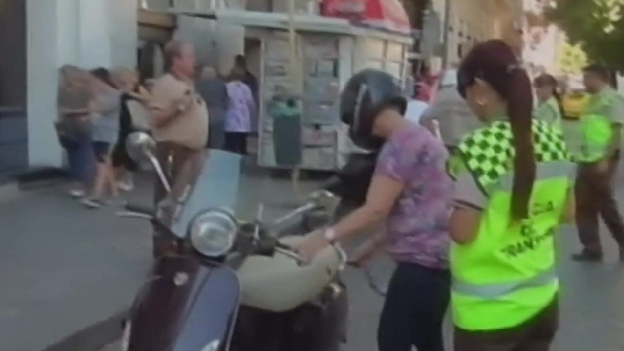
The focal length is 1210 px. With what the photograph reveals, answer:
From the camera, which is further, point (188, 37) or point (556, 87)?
point (188, 37)

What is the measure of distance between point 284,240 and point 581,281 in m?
0.96

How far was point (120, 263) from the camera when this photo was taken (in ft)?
19.2

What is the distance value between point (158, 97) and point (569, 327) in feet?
6.67

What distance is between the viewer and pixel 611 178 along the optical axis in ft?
10.9

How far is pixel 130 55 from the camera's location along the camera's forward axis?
8578 millimetres

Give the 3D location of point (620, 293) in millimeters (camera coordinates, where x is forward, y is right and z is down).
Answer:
(4196, 1074, 409)

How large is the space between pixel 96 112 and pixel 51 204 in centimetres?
98

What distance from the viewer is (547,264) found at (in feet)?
10.5

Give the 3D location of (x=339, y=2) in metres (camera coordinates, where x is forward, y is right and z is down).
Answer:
(4.33, 0.10, -0.62)

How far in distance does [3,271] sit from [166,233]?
362 centimetres

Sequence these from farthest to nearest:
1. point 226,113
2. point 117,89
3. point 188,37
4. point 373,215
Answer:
point 117,89 > point 188,37 > point 226,113 > point 373,215

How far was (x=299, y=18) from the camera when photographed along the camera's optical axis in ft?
14.5

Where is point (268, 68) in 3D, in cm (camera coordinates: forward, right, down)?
(432, -16, -38)

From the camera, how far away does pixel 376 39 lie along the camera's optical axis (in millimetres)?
3980

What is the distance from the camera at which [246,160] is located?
379cm

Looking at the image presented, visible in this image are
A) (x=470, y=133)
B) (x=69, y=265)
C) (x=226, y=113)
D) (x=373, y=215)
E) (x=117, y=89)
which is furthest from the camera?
(x=117, y=89)

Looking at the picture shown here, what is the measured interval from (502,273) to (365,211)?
0.68 metres

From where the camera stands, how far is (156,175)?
362 cm

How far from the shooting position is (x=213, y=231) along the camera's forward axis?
10.7 feet

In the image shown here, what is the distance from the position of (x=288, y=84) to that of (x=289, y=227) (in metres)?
0.66

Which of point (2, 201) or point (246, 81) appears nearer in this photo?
point (246, 81)

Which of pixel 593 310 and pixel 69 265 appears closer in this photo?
pixel 593 310
